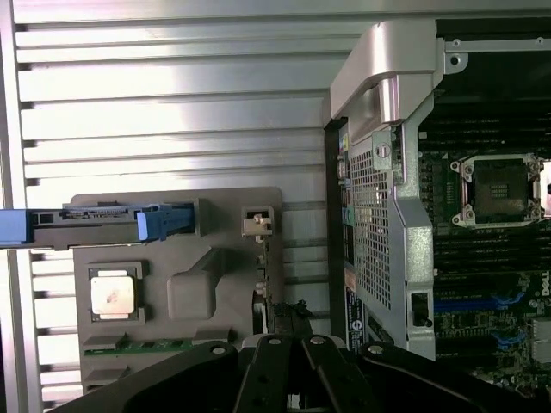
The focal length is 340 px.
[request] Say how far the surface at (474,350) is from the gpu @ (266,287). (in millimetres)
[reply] approximately 244 millimetres
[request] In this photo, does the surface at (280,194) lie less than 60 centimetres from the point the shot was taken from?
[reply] yes
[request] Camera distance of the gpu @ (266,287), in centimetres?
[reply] approximately 28.0 centimetres
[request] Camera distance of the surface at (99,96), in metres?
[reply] approximately 0.354 metres
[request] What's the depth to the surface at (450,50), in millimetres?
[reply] approximately 194 millimetres
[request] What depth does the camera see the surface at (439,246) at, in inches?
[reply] approximately 13.6 inches
